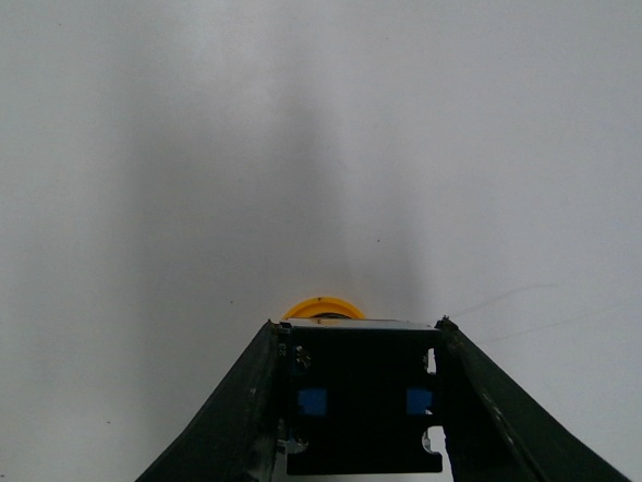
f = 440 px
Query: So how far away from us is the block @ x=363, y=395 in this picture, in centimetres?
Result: 8.5 cm.
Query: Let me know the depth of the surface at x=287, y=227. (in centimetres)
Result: 16.3 cm.
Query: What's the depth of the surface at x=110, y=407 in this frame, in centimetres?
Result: 14.5 cm.
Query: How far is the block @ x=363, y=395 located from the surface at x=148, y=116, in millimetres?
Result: 130 mm.
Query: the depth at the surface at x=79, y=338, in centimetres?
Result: 14.6 cm.
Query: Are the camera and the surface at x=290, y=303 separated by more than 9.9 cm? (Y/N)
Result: Y.
